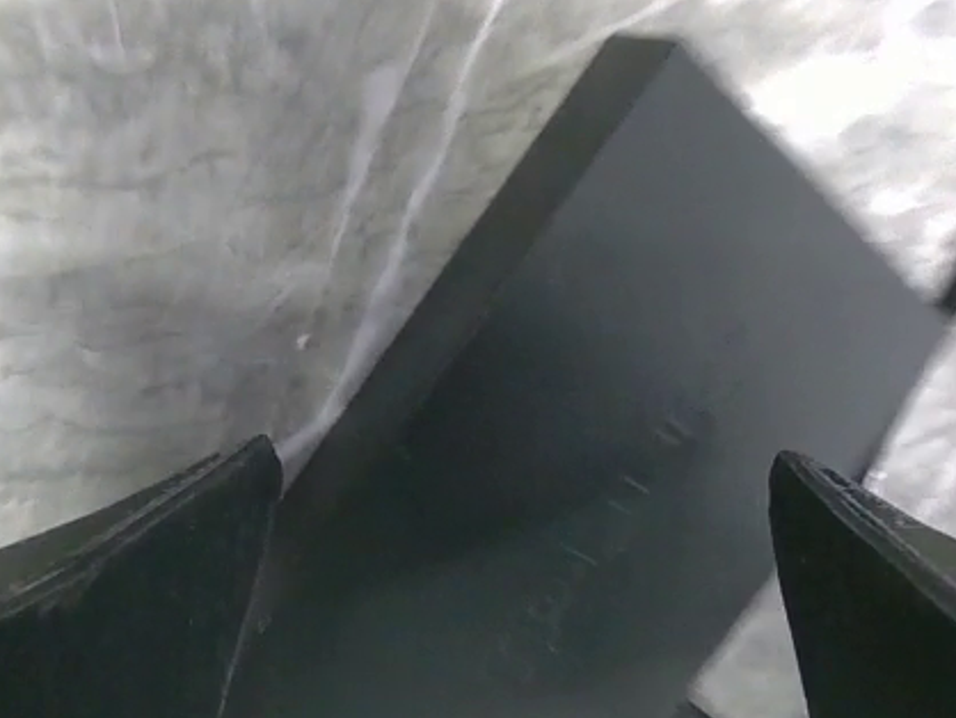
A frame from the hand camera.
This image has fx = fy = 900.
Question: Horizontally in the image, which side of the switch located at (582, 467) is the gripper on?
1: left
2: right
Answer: 1

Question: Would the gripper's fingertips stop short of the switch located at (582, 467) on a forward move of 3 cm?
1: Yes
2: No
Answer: 2

